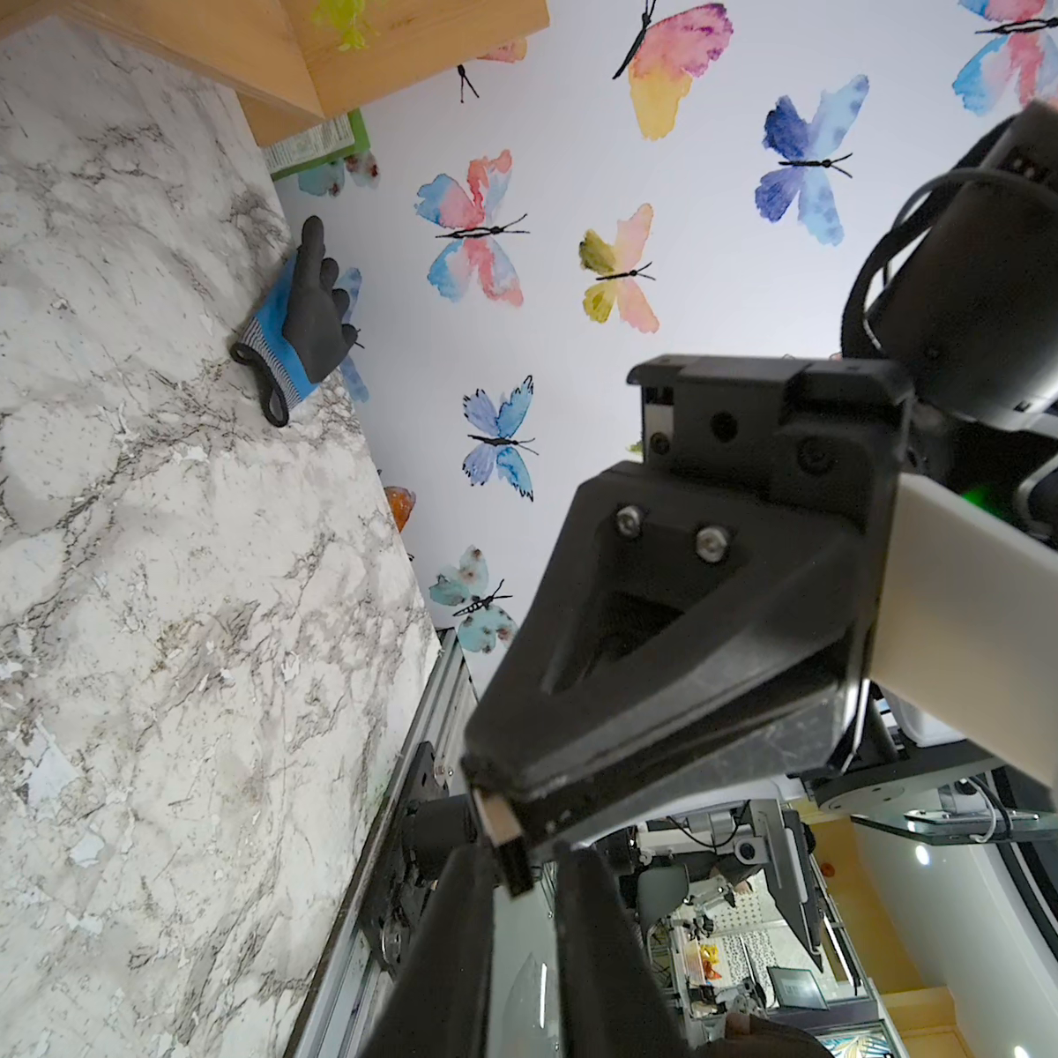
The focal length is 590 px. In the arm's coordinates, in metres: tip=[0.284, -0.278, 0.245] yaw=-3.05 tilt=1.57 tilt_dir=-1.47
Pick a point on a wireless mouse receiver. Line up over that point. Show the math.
Wireless mouse receiver: pixel (490, 818)
Where the gripper would land: (524, 875)
Gap right in the picture ~ -0.019 m
Gap up in the picture ~ -0.005 m (as if seen from straight overhead; perspective puts the point's pixel above the landing spot)
Picture right, in the arm's axes = (cos(yaw), sin(yaw)) = (cos(-3.05), sin(-3.05)) = (-0.996, -0.091)
Picture up, in the arm's axes = (-sin(yaw), cos(yaw)) = (0.091, -0.996)
Move = gap right * picture right + gap up * picture up = -0.019 * (-0.996, -0.091) + (-0.005) * (0.091, -0.996) = (0.018, 0.007) m
New position = tip + move = (0.284, -0.278) + (0.018, 0.007) = (0.302, -0.271) m
Length of the move = sqrt(0.018**2 + 0.007**2) = 0.019 m
Lined up before the move (within 0.02 m)? 0.019 < 0.02, so yes
